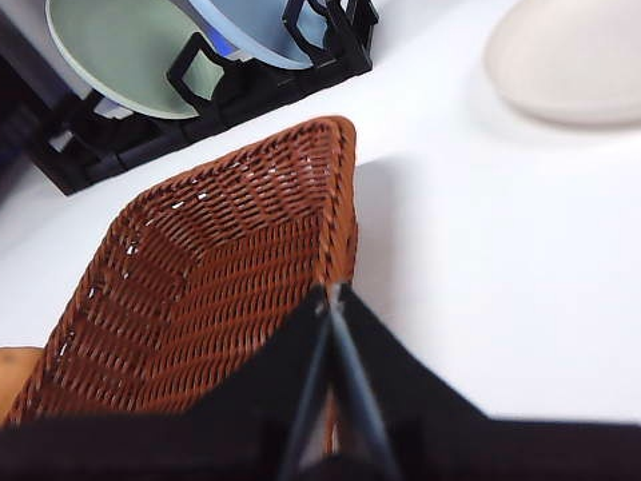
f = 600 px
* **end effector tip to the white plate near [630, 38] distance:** 36 cm.
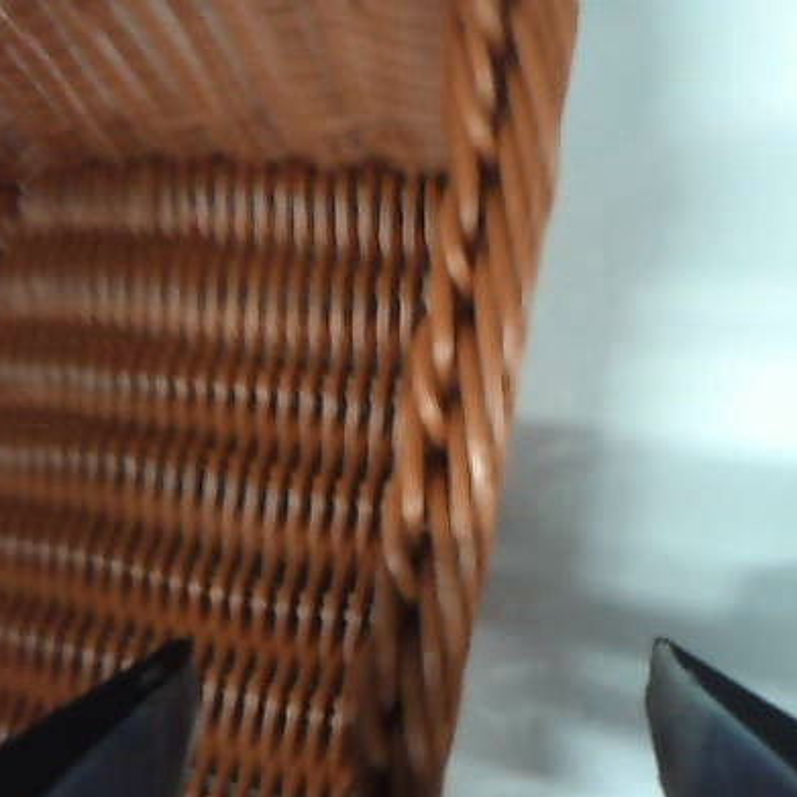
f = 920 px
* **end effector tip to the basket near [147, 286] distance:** 12 cm.
